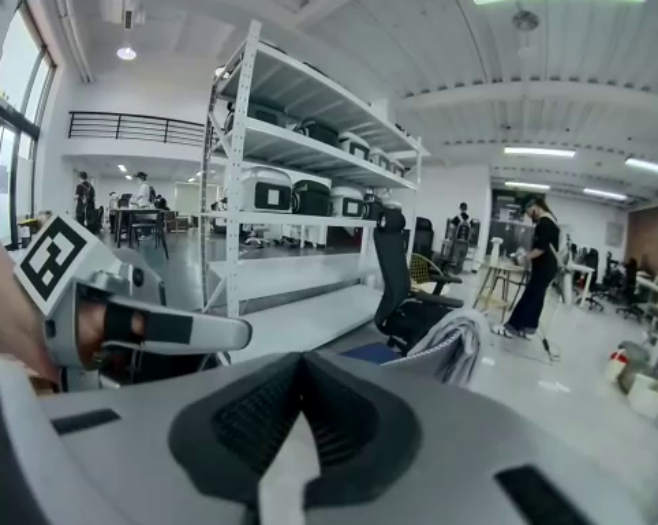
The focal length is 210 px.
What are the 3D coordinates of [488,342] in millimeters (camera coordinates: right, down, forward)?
(387, 198, 430)

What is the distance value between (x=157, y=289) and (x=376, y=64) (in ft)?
9.786

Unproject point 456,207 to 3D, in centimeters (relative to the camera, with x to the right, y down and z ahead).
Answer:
(326.1, -132.5, 476.3)

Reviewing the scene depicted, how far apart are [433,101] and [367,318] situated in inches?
113.55

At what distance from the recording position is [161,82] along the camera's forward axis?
2594 millimetres

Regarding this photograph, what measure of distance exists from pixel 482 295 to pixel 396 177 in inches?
73.53

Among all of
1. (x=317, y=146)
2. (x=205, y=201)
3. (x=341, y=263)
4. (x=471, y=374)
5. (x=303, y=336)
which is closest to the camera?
(x=471, y=374)

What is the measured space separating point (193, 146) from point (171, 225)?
101.60 inches

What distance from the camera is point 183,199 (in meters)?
5.471

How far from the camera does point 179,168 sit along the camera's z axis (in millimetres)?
5040

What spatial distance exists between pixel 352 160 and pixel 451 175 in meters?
4.815

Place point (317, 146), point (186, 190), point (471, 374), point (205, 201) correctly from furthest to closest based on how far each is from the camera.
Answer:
point (186, 190) → point (205, 201) → point (317, 146) → point (471, 374)

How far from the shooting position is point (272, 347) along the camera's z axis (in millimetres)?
1277

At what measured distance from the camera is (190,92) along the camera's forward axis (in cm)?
317.4

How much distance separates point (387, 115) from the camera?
2.193m

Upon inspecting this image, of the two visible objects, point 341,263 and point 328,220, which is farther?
point 341,263

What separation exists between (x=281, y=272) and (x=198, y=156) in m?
6.247

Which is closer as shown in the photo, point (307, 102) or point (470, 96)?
point (307, 102)

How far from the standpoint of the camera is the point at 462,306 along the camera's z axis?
0.921 m

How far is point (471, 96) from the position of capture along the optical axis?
6.126ft

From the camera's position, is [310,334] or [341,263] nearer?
[310,334]

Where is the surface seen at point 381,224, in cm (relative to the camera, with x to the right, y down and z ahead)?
(34.2, -24.3, 130.7)

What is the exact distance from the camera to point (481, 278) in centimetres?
416.6
